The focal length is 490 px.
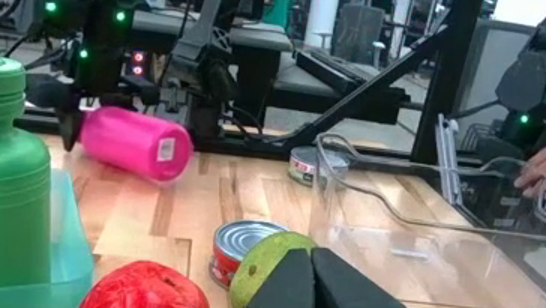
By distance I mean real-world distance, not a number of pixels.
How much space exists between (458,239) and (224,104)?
1.456ft

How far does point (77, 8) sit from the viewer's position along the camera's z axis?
54.9 cm

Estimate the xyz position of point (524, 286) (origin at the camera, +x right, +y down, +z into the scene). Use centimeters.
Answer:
(22.7, 11.9, 43.2)

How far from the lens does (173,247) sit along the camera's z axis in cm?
46.1

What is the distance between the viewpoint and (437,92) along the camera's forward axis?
77.1 centimetres

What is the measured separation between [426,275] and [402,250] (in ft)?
0.117

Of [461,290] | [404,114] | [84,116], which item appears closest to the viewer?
[461,290]

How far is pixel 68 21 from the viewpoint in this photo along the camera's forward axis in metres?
0.545

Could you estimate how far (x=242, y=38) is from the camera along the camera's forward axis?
1077mm

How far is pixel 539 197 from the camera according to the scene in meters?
0.552

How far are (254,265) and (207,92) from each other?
41.6 cm

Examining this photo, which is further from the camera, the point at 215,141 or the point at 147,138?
the point at 215,141

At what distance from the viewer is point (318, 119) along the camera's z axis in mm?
802

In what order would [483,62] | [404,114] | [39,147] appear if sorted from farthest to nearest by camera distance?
[483,62]
[404,114]
[39,147]

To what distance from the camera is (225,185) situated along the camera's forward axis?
62.9cm

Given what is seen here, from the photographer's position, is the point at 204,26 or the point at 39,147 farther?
the point at 204,26

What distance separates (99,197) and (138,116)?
4.63 inches

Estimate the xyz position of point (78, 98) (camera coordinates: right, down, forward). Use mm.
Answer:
(-240, -68, 599)

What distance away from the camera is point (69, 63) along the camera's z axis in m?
0.606

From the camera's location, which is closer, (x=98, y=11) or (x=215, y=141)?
(x=98, y=11)

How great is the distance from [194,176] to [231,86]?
16.5cm

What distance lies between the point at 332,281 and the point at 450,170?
666mm

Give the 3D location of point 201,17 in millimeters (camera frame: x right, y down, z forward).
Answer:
(-102, -193, 701)
